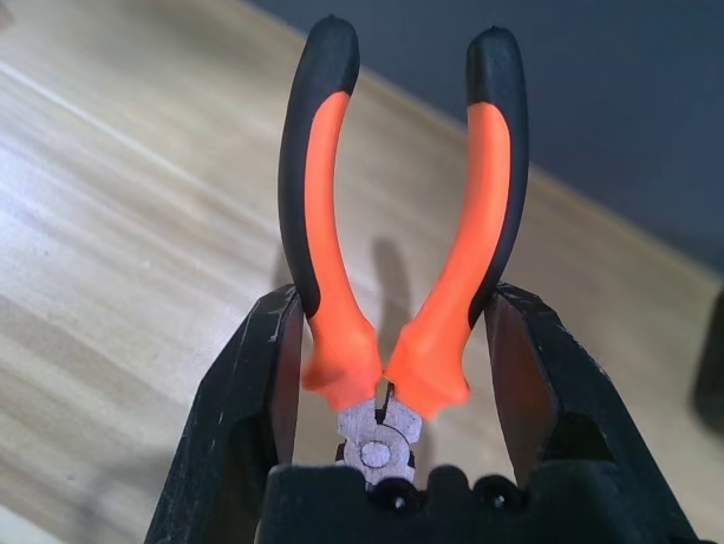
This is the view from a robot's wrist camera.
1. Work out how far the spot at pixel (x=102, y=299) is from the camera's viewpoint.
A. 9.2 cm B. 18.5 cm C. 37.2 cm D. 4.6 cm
B
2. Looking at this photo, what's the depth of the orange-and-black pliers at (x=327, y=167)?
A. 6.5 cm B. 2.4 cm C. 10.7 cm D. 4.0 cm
C
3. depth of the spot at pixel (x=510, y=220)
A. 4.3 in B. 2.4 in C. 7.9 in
A
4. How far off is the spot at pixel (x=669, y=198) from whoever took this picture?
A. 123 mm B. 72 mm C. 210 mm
C
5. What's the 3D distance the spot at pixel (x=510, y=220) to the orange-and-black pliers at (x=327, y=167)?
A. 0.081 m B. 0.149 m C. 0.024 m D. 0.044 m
D
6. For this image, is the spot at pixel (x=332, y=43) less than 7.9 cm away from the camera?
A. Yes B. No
B
